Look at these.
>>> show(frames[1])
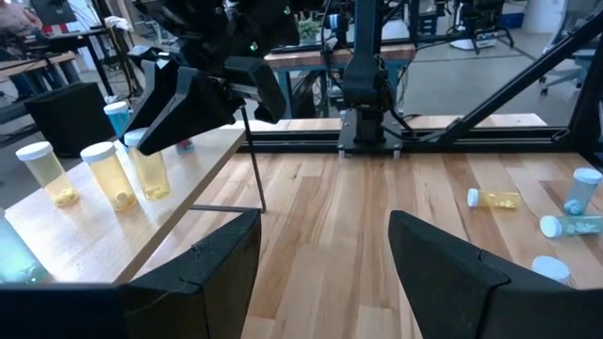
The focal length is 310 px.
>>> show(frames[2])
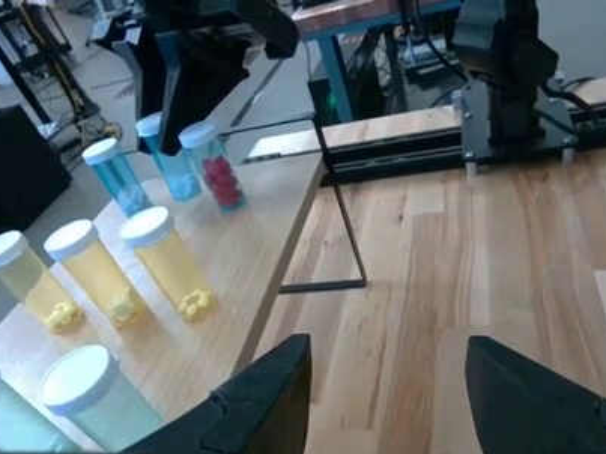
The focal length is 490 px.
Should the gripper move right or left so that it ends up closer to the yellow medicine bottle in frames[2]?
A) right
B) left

B

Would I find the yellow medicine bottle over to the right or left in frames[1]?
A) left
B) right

A

